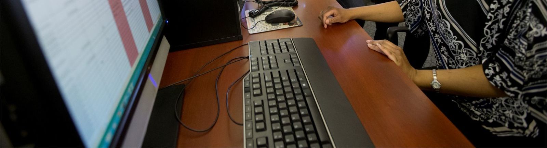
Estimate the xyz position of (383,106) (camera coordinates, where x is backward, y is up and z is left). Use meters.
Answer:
(-0.62, -0.07, -0.23)

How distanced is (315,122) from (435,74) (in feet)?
1.57

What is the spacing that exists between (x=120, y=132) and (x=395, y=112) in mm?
492

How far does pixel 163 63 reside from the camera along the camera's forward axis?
2.27ft

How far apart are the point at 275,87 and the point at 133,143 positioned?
298 millimetres

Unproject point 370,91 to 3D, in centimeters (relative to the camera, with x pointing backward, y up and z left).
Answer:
(-67, -4, -22)

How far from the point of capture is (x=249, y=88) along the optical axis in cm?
66

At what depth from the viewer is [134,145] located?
0.45 meters

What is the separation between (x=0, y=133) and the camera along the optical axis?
35 centimetres

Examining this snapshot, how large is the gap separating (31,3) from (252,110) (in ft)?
1.26

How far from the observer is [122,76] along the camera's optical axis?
460mm

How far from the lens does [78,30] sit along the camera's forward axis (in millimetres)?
349

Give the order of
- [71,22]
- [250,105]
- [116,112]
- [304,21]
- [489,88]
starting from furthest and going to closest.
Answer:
[304,21]
[489,88]
[250,105]
[116,112]
[71,22]

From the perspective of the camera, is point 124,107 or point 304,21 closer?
point 124,107

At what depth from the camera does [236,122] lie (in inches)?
23.3

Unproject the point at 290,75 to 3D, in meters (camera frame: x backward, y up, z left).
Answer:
(-0.68, 0.00, -0.04)

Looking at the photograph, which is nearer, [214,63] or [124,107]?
[124,107]

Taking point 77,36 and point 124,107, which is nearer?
point 77,36

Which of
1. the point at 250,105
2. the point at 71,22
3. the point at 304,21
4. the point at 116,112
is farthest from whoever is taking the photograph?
the point at 304,21

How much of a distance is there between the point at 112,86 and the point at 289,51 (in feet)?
1.53

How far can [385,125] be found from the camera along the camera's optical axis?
0.57 meters

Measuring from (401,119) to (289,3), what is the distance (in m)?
0.77

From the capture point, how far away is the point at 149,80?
0.57 meters
